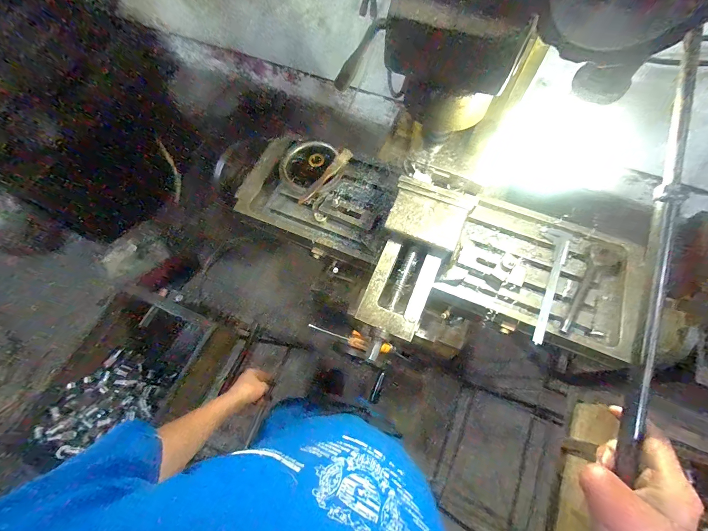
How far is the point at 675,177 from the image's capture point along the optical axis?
0.264m

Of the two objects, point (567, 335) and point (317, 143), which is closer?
point (567, 335)

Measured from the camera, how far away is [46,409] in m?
0.594

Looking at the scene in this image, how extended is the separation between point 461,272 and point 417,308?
6.01 inches

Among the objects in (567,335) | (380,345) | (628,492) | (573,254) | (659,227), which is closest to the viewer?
(628,492)

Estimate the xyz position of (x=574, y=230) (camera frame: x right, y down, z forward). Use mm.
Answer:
(438, -70, 623)

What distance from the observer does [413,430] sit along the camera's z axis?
0.727 m

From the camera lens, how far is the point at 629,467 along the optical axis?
0.269 meters

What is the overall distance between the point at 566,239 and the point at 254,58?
208.6cm

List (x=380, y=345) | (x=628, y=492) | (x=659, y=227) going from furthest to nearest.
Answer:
(x=380, y=345) → (x=659, y=227) → (x=628, y=492)

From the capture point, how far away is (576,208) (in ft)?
2.047

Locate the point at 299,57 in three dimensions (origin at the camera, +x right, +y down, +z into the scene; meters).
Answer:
(-0.322, -1.234, 1.858)

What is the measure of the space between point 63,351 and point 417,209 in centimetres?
72.7

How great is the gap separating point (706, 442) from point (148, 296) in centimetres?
116.9

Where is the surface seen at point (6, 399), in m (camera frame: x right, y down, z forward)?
(-0.613, 0.236, 0.552)

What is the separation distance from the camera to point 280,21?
173.2 cm

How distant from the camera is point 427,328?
76.9 centimetres

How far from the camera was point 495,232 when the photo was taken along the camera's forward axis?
0.649 meters

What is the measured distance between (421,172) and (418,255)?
0.471 ft

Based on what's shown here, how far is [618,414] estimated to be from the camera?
282 millimetres

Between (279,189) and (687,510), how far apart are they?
0.718 meters

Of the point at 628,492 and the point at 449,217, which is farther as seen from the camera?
the point at 449,217
